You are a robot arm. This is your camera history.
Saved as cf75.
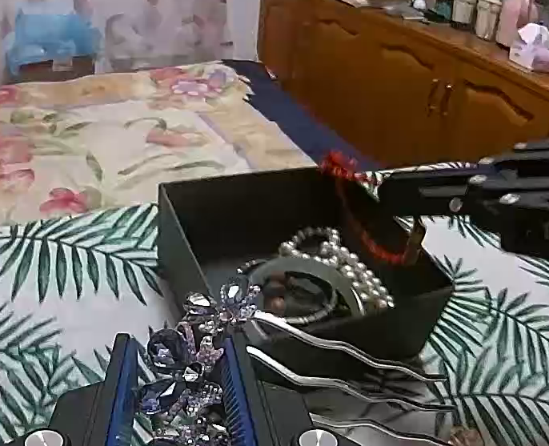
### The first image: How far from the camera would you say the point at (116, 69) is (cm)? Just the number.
198.5

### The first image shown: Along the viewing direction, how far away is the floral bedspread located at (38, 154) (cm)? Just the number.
96.9

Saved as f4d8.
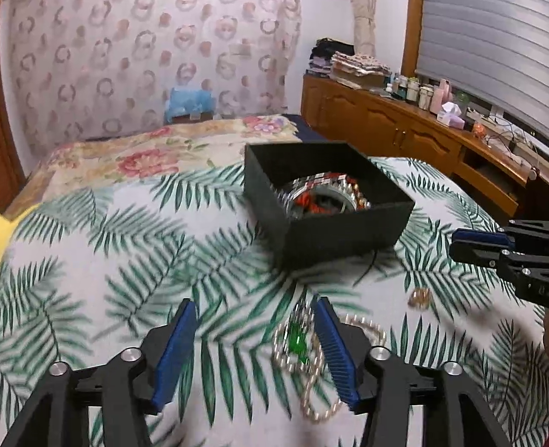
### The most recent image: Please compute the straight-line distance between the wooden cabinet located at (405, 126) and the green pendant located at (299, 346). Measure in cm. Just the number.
147.3

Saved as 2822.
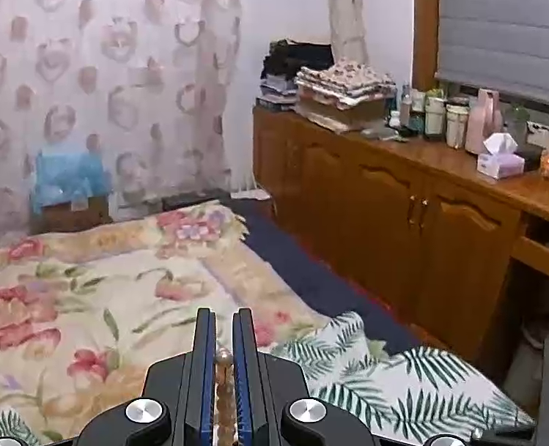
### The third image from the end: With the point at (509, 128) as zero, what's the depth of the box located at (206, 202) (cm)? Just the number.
-97.0

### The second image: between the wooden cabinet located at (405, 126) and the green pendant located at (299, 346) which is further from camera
wooden cabinet

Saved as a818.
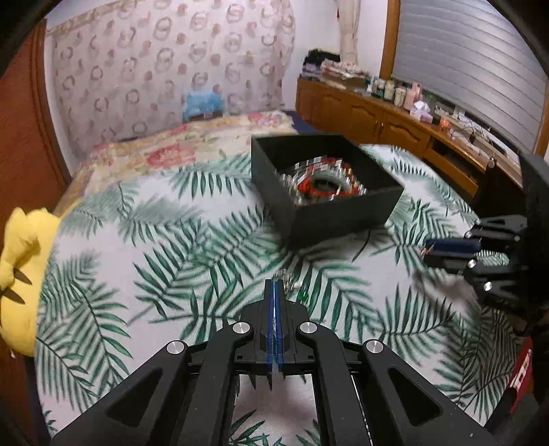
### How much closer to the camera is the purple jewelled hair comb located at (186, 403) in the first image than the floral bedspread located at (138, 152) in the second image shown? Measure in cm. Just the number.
92.9

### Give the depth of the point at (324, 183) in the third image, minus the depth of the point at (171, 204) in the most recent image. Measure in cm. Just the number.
173.1

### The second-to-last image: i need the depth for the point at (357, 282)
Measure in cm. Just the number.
188.6

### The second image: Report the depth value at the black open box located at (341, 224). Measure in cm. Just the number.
19.4

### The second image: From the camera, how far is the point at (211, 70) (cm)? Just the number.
173.6

